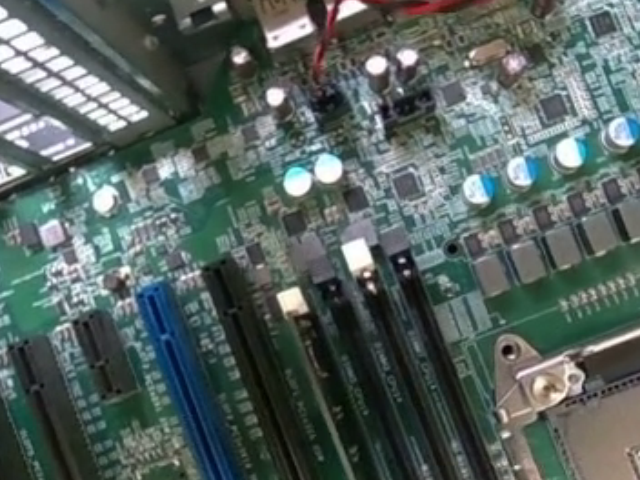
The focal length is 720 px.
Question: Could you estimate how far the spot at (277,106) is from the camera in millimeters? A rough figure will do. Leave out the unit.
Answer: 201

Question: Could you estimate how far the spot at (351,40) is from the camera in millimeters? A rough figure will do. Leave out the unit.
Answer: 210

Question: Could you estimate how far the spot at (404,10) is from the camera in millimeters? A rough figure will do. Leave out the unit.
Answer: 201

